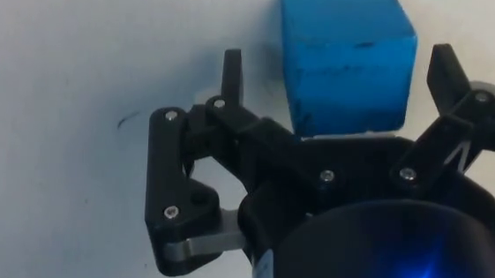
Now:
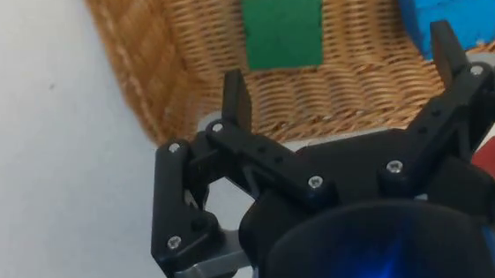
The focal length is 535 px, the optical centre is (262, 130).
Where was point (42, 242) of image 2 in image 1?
out of view
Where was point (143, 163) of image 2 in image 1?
out of view
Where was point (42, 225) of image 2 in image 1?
out of view
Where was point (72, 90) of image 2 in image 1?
out of view
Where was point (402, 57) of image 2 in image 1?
out of view
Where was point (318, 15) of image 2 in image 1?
out of view
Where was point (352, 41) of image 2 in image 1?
out of view
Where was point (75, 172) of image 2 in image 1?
out of view
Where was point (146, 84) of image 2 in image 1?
out of view
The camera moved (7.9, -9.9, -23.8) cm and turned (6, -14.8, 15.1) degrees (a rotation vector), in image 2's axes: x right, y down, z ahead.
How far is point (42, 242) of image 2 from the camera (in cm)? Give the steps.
Match in image 1: out of view, so can't triangulate
Estimated depth ≈ 52.2 cm
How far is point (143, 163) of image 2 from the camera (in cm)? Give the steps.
Match in image 1: out of view, so can't triangulate
Estimated depth ≈ 47.1 cm
